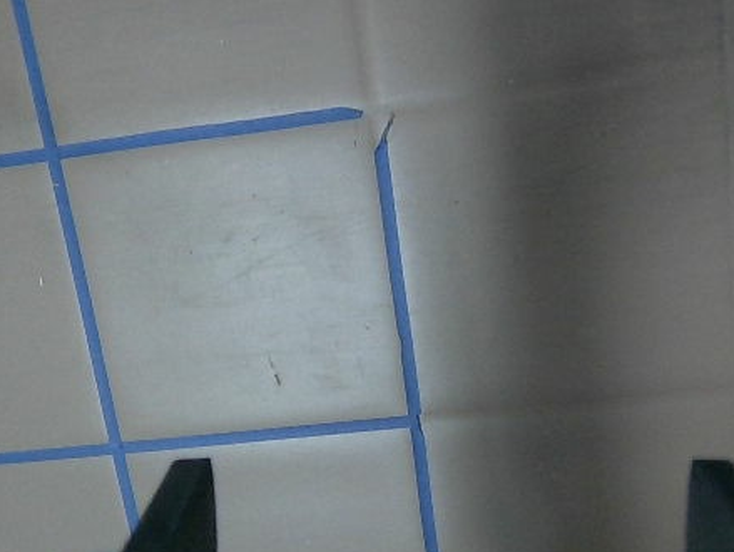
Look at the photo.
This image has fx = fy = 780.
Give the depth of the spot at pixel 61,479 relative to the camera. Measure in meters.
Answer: 0.636
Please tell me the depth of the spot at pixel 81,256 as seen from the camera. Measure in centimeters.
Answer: 58.3
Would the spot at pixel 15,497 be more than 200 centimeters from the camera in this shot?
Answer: no
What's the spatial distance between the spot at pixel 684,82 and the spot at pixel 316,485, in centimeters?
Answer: 39.7
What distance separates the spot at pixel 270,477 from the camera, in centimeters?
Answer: 61.8
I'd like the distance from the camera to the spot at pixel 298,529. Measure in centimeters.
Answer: 62.9
